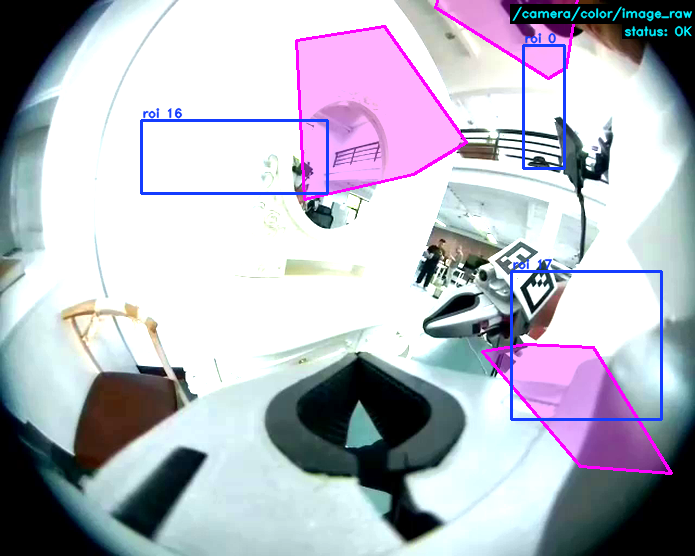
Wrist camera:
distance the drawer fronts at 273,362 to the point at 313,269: 501 millimetres
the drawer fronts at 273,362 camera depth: 343 millimetres
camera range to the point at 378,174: 798 millimetres
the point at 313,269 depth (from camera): 783 millimetres
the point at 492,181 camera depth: 2369 millimetres
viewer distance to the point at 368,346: 591 millimetres
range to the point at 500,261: 214 millimetres
